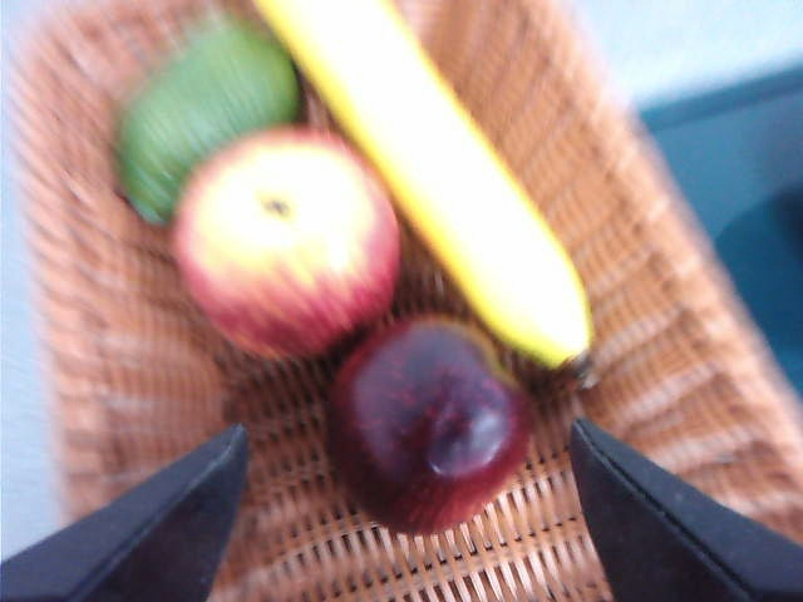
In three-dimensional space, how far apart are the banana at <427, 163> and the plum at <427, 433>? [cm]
9.5 centimetres

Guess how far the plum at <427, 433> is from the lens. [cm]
14.9 centimetres

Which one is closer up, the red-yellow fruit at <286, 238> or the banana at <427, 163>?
The red-yellow fruit

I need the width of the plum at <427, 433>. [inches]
2.2 inches

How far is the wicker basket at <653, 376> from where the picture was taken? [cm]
18.4 centimetres

